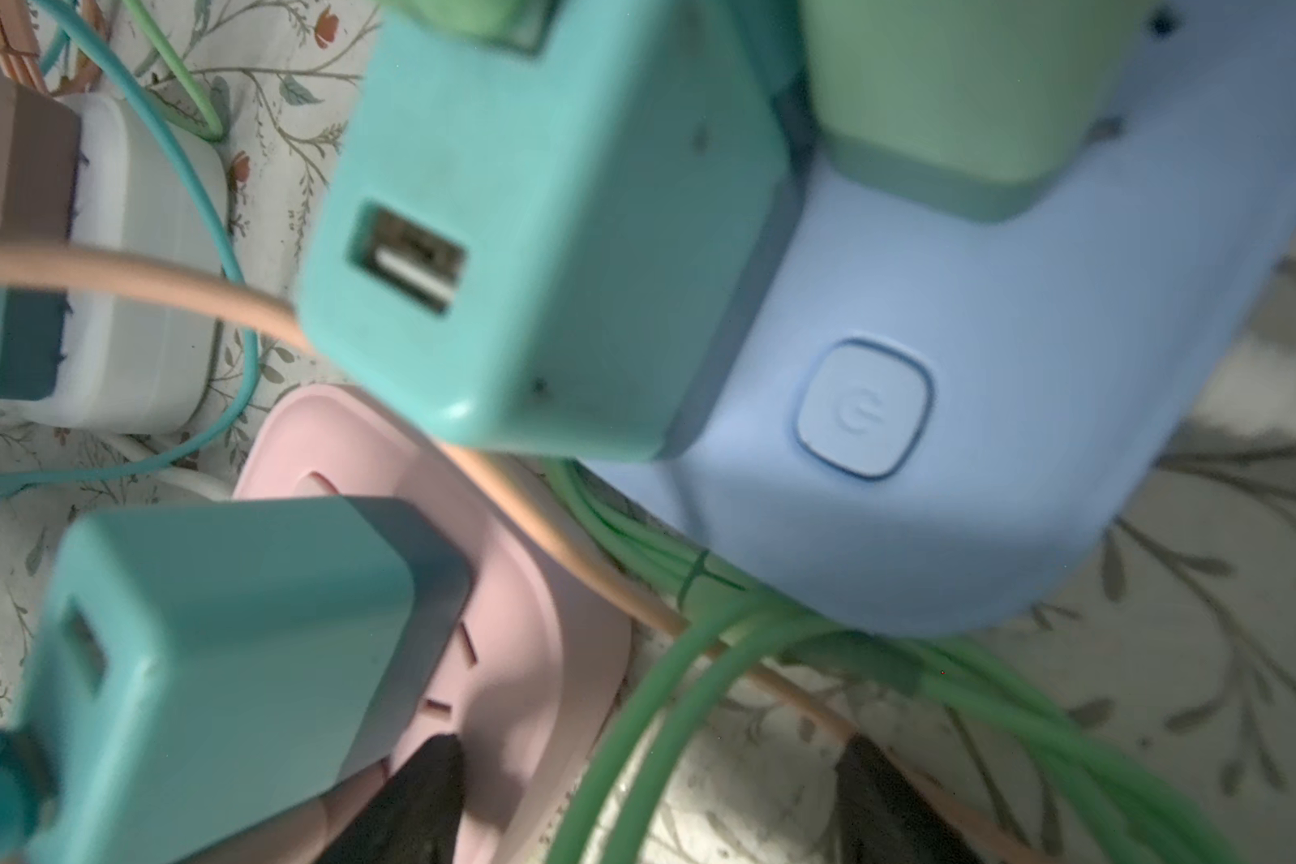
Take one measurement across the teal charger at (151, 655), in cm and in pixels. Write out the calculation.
True size ≈ 4.5 cm
Edges: (86, 517), (235, 832)
Size in the image = √((235 - 86)² + (832 - 517)²) = 348 px
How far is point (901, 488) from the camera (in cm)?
7.0
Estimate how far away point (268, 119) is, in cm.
17.7
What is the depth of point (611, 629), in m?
0.10
